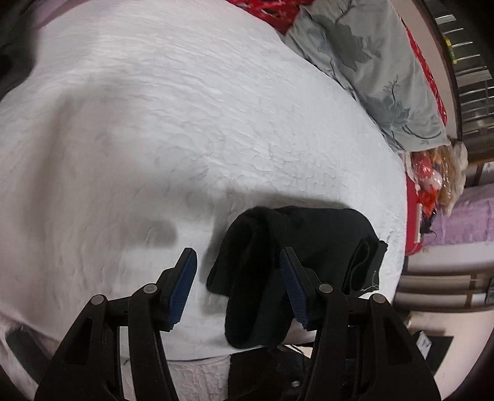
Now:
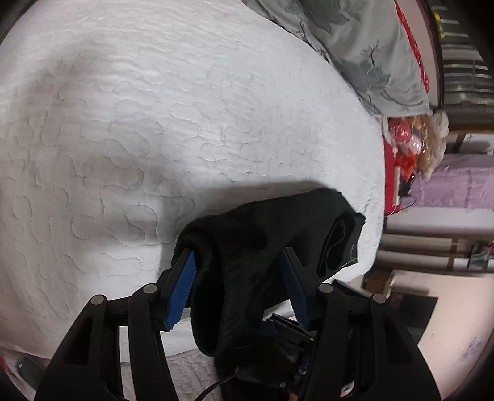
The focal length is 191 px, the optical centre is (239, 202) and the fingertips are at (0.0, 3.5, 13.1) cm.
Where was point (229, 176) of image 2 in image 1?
[274, 185]
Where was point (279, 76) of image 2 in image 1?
[314, 109]
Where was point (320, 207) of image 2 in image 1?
[345, 223]
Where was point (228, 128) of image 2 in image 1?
[275, 146]
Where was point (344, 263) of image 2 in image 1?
[366, 287]
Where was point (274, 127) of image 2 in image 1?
[310, 151]
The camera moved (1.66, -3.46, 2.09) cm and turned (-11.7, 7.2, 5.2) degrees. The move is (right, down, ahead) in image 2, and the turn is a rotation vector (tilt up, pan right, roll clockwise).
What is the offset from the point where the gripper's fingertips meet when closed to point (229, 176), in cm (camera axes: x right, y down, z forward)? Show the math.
In image 1: (274, 185)
Lens distortion: small
Without the rotation = (274, 185) rotated by (11.7, -7.2, -5.2) degrees = (247, 143)
Shift in y = 143 − 176 = -33 px
Pixels from centre = 143 − 202 = -59 px
Depth = (focal length × move down − pixels from centre × move ahead) / shift = (191 × (-3.46) − (-59) × 2.09) / (-33) = (-660.86 − (-123.31)) / (-33) = -537.55 / (-33) = 16.3 cm
Right of the camera = (x − centre x) × depth / focal length = (229 − 239) × 16.3 / 191 = -0.9 cm
Down from the camera = (y − centre y) × depth / focal length = (176 − 202) × 16.3 / 191 = -2.2 cm
From the fingertips = (right, down, depth) − fingertips = (-0.9, -2.2, 16.3) − (0.0, 3.5, 13.1) = (-0.9, -5.7, 3.2) cm
Would closing now pinch that exact spot? no
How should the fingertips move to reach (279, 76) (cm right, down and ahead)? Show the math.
In image 1: (314, 109)
Lens distortion: too large to triangulate
Depth by eye ≈ 20.6 cm
Right of the camera ≈ 5.2 cm
Down from the camera ≈ -16.4 cm
From the fingertips = (right, down, depth) − fingertips = (5.2, -16.4, 20.6) − (0.0, 3.5, 13.1) = (5.2, -19.9, 7.5) cm
Would closing now pinch that exact spot? no
